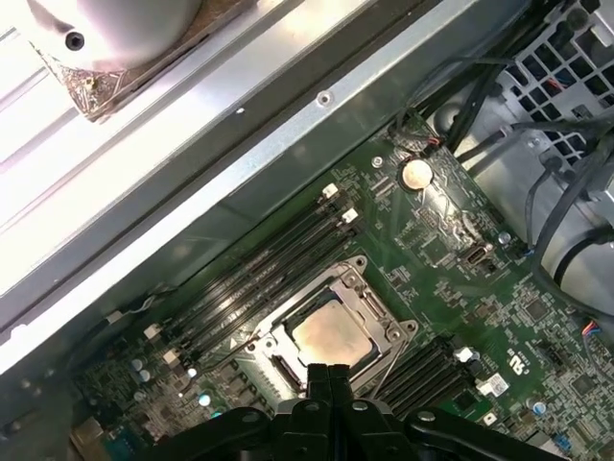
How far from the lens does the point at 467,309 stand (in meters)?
0.26

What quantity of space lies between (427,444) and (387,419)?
12mm

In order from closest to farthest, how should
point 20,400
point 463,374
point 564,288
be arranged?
point 20,400 < point 463,374 < point 564,288

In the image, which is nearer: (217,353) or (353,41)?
(353,41)

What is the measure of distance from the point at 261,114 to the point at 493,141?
22.4 centimetres

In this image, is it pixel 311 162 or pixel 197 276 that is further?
pixel 197 276

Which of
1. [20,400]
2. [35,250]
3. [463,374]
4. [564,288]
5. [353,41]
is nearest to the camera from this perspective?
[353,41]

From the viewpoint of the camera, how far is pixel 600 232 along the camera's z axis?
0.868ft

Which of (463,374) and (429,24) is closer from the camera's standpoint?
(429,24)

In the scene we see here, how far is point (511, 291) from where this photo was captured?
257 mm

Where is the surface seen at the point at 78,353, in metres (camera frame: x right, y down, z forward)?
(-0.129, 0.068, 0.215)

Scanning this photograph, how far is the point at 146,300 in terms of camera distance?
0.776 ft

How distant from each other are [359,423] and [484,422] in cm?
20.1

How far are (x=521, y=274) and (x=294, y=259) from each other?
0.15m

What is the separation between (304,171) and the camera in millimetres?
225

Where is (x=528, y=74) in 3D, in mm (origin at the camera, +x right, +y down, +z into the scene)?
(144, -103, 243)

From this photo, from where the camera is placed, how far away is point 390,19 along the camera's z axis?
0.371 ft

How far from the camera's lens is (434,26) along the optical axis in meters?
0.11

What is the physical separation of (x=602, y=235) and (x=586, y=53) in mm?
129

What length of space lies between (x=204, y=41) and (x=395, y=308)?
24.6cm

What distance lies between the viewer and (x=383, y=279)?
0.26 m

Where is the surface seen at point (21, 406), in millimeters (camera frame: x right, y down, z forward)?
(-140, 85, 186)

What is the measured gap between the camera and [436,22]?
114 millimetres
